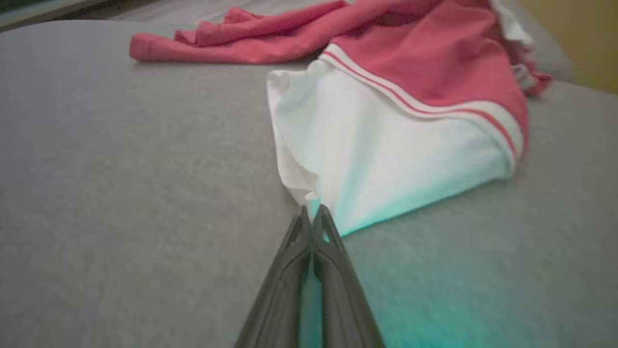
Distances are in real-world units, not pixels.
distance pixel (521, 259) and pixel (522, 313)
Tell me briefly.
roughly 2.3 centimeters

Pixel (398, 330) and pixel (94, 107): which is further from the camera? Answer in a sentence.
That's pixel (94, 107).

I want to know how far pixel (453, 230) is from the camera. Tell me briefly.
10.5 centimeters.

Tell me how far into the scene pixel (559, 65) sits, measured from the camera. Tell me briefly.
Maybe 36.1 centimeters.

does the camera sit more than 20 centimeters from pixel (521, 259)
True or false?
False.

What distance separates pixel (461, 268) from the camera? Tell me briefly.
9.5 centimeters or so.

How far apart are pixel (461, 268) and pixel (453, 230) in real space, point to point? Tell me briefly.
About 1.7 centimeters apart.

Need depth of pixel (522, 313) from the camera. Answer in a sentence.
It's roughly 8.4 centimeters from the lens.

